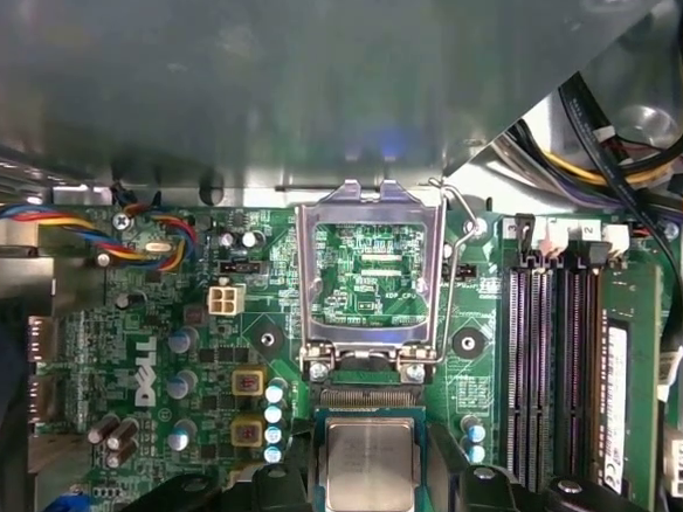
Prompt: Estimate how far the spot at pixel (443, 158) lies from the cpu @ (371, 465) in the physical scene.
1: 11 mm 2: 98 mm 3: 22 mm 4: 47 mm
Response: 2

Prompt: Please report the distance between the lens and the green motherboard @ (194, 355).
1: 176 mm 2: 307 mm 3: 100 mm
Response: 1

Prompt: How far is the spot at pixel (373, 510) from the big grey metal box @ (264, 75)?
1: 138 mm 2: 76 mm 3: 250 mm
Response: 1

Prompt: Compute the depth of the big grey metal box @ (264, 75) in camera coordinates.
1: 129 mm 2: 70 mm 3: 238 mm 4: 440 mm
Response: 2

Prompt: Along the viewing direction, how far away is the spot at pixel (373, 510)?
1: 299 mm 2: 149 mm
Response: 2

Prompt: The spot at pixel (570, 381): less than 100 mm from camera?
1: Yes 2: No
Response: 2

